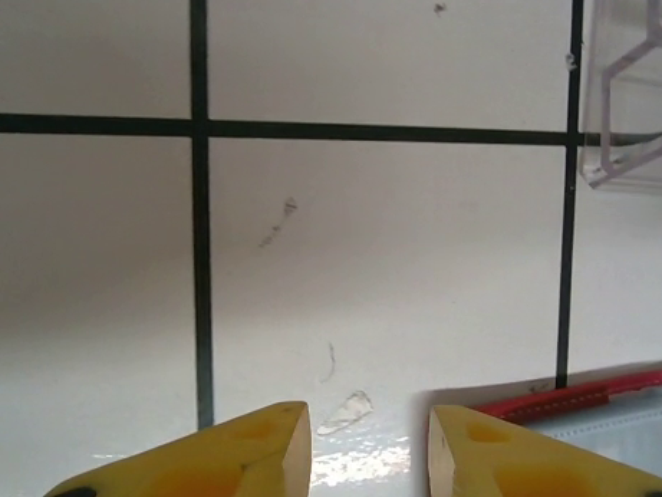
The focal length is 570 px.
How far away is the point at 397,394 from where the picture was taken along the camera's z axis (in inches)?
5.86

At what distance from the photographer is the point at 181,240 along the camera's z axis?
0.424ft

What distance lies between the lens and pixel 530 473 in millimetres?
70

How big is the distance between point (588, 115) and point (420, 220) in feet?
0.192

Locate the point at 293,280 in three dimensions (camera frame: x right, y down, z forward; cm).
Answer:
(-0.9, 0.8, 13.7)

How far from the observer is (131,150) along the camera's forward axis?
0.124 m

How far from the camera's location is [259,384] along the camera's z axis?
0.455 ft

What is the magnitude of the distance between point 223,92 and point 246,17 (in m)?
0.018

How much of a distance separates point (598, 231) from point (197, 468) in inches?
5.19

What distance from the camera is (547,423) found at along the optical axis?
0.499 ft

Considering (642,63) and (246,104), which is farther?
(642,63)

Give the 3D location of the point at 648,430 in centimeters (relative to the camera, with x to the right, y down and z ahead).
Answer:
(8.9, 5.1, 15.6)

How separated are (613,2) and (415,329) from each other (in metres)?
0.106

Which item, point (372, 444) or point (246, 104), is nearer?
point (246, 104)

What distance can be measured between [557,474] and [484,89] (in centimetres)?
10.2

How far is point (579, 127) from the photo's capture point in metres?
0.153

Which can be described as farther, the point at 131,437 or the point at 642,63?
the point at 642,63

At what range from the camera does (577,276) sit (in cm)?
15.9

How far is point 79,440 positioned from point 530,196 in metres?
0.125

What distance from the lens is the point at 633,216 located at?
6.38 inches

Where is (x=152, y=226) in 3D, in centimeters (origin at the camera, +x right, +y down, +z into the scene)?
(-3.9, -0.5, 12.7)
